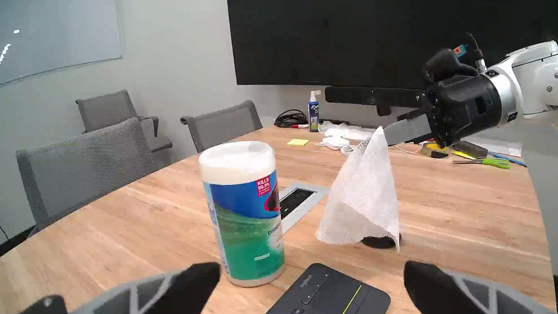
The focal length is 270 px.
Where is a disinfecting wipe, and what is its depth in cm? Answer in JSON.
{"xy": [237, 170], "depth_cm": 34.6}
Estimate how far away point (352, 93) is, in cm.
122.4
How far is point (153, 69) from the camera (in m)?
2.04
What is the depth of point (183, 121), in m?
1.10
